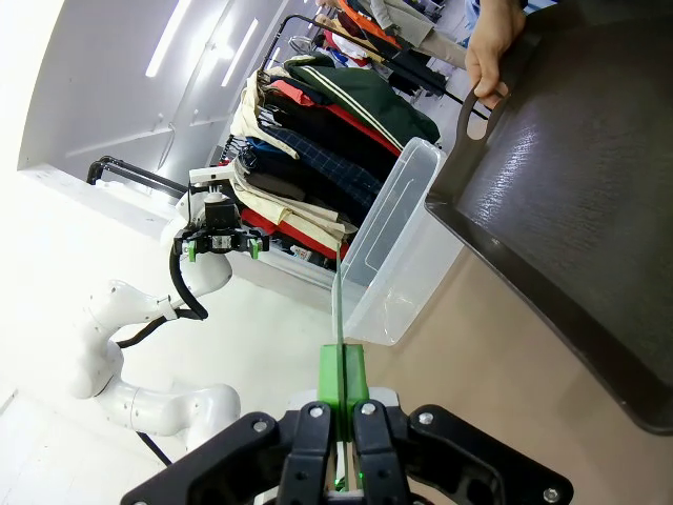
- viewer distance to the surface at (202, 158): 555 cm
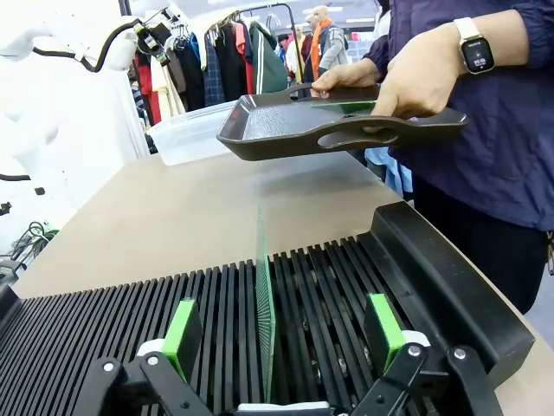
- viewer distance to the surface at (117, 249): 40 cm
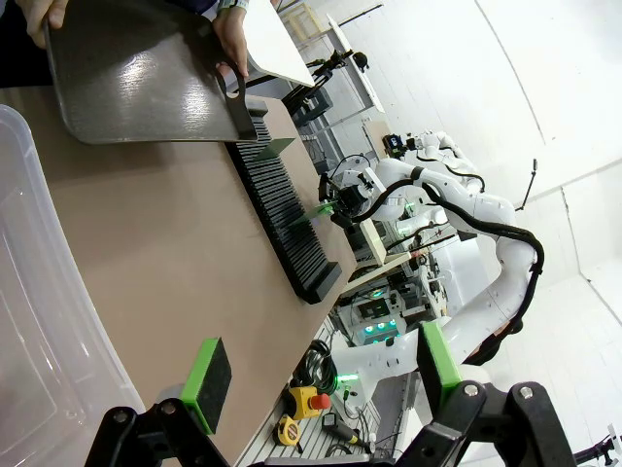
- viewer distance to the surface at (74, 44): 31 cm
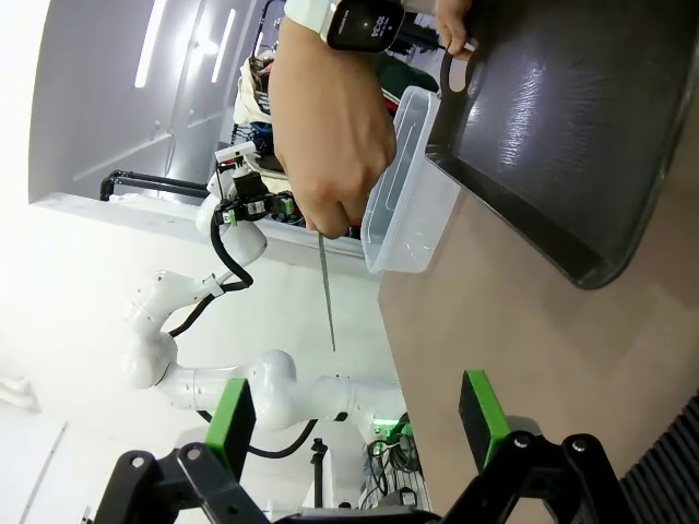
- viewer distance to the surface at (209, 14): 361 cm
